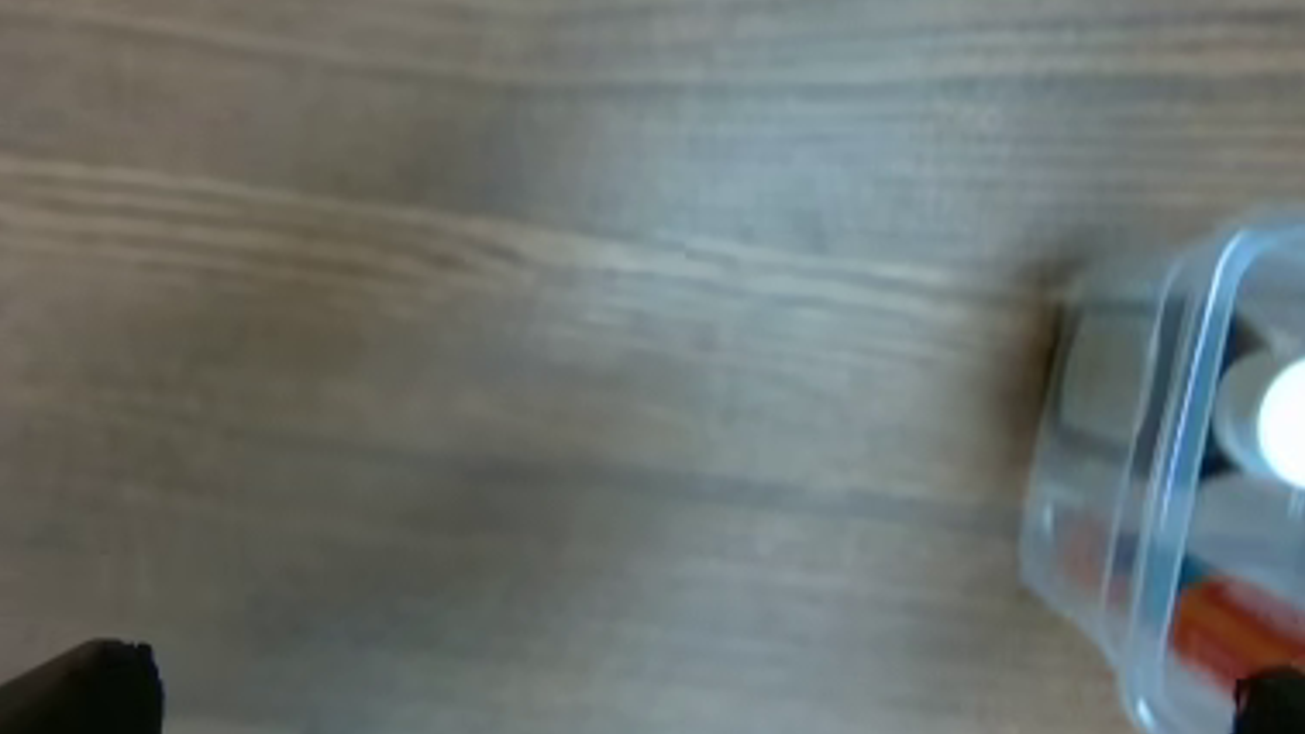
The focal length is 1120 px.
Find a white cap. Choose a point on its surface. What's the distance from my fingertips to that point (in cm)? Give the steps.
Where the fingertips would meet: pixel (678, 705), depth ≈ 9.5 cm
White cap: pixel (1299, 415), depth ≈ 24.4 cm
Forward = object depth - fingertip depth = 24.4 - 9.5 = 14.9 cm
Right of the fingertips ≈ 13.5 cm
Down from the fingertips ≈ -1.1 cm
Distance = sqrt(forward^2 + right^2 + down^2) = sqrt(14.9^2 + 13.5^2 + (-1.1)^2) = 20.1 cm
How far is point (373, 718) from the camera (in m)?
0.338
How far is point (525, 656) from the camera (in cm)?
34.2
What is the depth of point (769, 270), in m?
0.346
